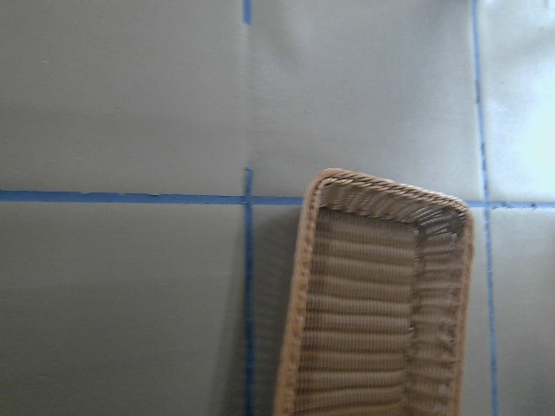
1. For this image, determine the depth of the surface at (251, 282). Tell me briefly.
The camera is 439 mm from the surface at (251, 282).
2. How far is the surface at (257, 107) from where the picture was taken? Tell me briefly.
The depth is 466 mm.
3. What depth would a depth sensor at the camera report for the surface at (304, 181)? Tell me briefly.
Its depth is about 485 mm.
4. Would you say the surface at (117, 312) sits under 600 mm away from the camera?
Yes.
